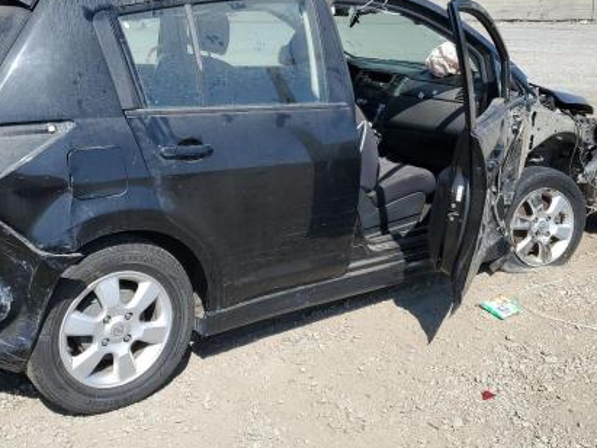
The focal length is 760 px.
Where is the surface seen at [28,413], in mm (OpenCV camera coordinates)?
(-1162, 815, 3253)

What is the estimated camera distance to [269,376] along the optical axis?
364 centimetres

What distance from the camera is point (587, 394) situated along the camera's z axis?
363 cm

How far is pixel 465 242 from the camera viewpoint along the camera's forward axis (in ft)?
12.5

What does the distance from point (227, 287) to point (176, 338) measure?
0.33m

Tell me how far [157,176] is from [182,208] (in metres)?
0.19

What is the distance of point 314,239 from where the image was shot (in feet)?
12.1

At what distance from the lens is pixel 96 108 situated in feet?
9.70

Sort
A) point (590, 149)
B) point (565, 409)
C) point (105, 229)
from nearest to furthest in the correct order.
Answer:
point (105, 229)
point (565, 409)
point (590, 149)

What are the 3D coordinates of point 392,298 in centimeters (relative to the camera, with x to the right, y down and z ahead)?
(54, 43, 450)

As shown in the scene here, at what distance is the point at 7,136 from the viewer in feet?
9.12

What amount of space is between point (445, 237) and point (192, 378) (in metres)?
1.46

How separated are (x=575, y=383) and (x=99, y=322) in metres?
2.23

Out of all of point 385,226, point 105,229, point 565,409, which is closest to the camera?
point 105,229

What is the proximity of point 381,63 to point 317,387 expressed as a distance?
253cm

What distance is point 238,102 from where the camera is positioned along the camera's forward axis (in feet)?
11.1

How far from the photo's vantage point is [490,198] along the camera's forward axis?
13.3 feet

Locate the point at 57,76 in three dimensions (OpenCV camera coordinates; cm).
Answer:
(-93, -57, 289)

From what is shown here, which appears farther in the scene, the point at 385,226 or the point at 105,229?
the point at 385,226

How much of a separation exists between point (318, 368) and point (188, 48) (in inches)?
64.4

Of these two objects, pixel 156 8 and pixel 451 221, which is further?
pixel 451 221

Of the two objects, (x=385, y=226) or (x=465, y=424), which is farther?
(x=385, y=226)

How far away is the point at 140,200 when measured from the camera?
3.03 meters
